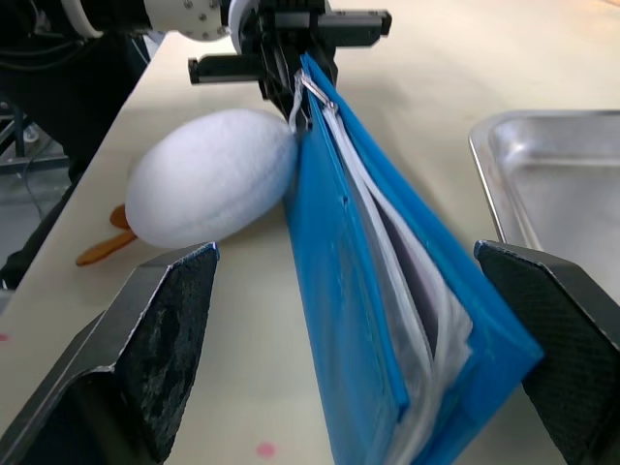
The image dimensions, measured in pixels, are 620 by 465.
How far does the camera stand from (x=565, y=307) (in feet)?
0.218

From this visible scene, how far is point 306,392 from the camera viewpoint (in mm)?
139

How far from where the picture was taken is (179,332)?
0.072m

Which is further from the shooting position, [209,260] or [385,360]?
[209,260]

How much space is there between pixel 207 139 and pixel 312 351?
103 mm

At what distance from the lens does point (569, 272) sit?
0.234 ft

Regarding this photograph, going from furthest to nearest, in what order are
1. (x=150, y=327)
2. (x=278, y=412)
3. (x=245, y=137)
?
1. (x=245, y=137)
2. (x=278, y=412)
3. (x=150, y=327)

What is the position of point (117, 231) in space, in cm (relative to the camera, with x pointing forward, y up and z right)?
(21.6, -0.1, -11.1)

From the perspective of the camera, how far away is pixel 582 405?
0.063m

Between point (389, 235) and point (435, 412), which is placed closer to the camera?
point (435, 412)

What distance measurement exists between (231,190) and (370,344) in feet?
0.349

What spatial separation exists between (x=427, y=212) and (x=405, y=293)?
0.023 metres

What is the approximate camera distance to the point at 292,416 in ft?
0.439

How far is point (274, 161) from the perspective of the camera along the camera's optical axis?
6.72 inches

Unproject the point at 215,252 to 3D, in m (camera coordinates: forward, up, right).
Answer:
(0.101, -0.006, -0.025)

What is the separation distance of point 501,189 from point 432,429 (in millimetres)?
168

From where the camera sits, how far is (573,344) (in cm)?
6.4

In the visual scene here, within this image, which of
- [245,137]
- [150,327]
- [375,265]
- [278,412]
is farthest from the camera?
[245,137]

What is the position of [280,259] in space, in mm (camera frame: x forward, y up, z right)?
(190, -15, -15)

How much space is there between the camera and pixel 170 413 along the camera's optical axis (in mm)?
68

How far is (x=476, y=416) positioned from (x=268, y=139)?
0.451ft

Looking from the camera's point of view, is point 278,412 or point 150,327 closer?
point 150,327

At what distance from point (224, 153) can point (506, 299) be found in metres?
0.127
